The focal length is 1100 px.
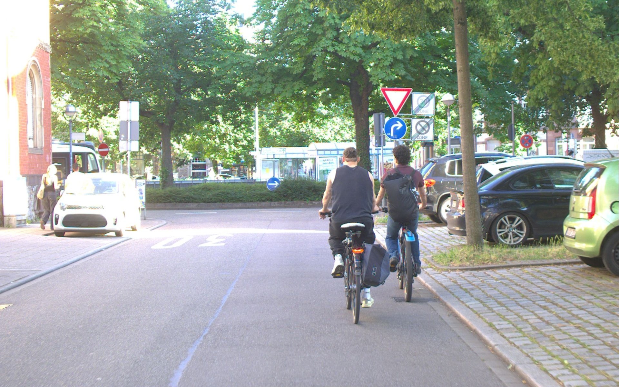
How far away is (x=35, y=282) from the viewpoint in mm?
15893

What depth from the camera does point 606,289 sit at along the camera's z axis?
1256 centimetres

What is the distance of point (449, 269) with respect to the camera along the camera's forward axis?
15.5 m

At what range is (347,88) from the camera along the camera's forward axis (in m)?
46.6

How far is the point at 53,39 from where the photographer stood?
33782 mm

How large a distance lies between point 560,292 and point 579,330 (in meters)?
2.64

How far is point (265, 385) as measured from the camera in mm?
7847

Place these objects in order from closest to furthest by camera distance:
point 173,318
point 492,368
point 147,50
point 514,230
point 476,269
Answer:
point 492,368 → point 173,318 → point 476,269 → point 514,230 → point 147,50

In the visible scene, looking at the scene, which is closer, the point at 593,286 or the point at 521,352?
the point at 521,352

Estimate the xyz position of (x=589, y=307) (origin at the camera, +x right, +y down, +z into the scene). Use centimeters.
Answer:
(285, 119, 1118)

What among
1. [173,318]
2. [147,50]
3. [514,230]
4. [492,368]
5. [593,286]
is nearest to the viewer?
[492,368]

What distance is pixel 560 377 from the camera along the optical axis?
7.95m

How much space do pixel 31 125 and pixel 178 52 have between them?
51.0 feet

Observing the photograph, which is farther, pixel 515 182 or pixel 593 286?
pixel 515 182

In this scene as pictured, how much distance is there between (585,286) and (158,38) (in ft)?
119

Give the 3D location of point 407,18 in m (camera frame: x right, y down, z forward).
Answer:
(1.50, -2.53, 16.46)

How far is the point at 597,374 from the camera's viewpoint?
7.91 metres

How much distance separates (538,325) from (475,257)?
572cm

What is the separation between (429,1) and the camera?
16.6 meters

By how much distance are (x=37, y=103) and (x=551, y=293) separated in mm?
21977

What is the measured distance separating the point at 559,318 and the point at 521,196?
26.5 feet

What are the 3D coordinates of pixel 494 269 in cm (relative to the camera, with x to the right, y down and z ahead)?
(256, 109, 1513)

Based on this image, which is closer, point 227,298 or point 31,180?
point 227,298
